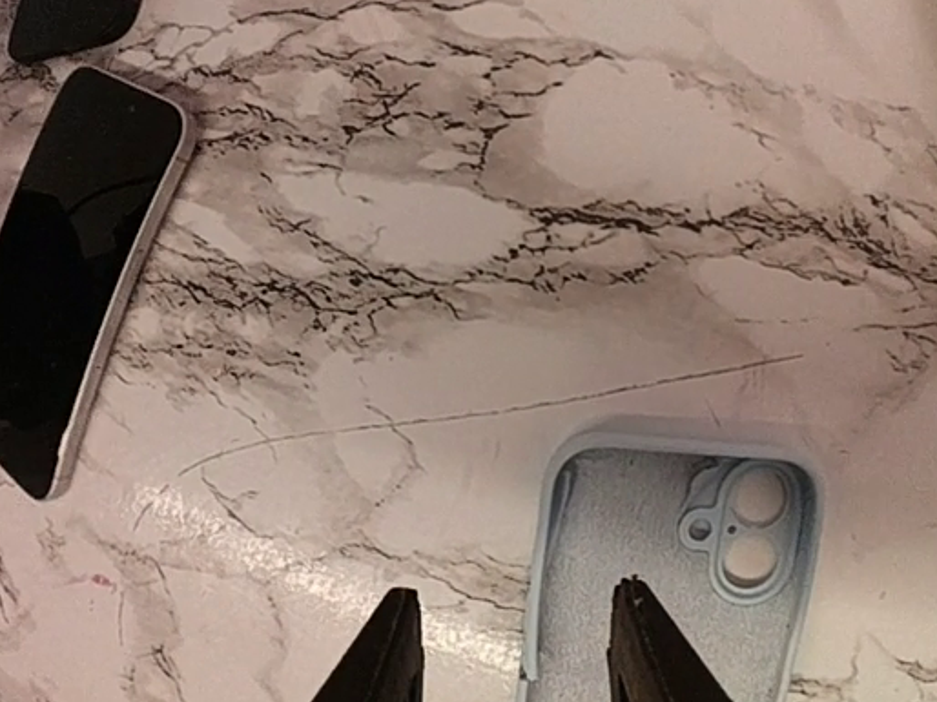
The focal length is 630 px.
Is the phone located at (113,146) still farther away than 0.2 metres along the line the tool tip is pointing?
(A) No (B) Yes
A
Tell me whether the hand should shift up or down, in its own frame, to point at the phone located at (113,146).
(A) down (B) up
B
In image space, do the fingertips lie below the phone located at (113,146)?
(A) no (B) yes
B
